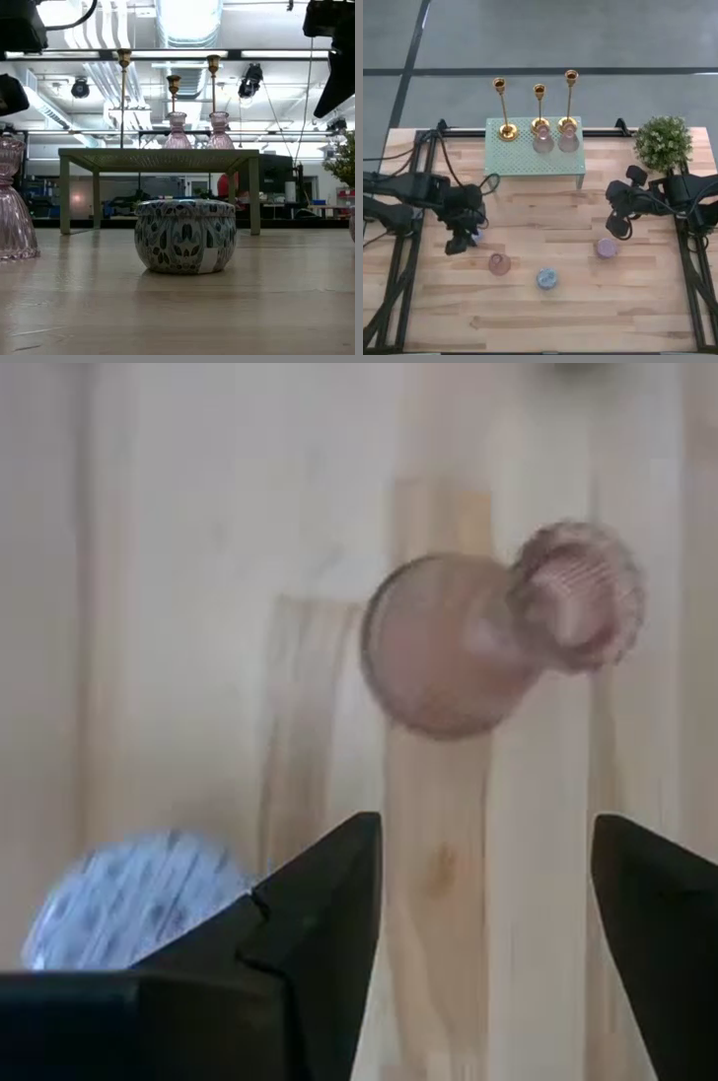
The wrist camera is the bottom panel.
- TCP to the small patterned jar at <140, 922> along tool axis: 4.5 centimetres.
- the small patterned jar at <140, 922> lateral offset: Left: 8.7 centimetres.
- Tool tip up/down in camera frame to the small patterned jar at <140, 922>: Down.
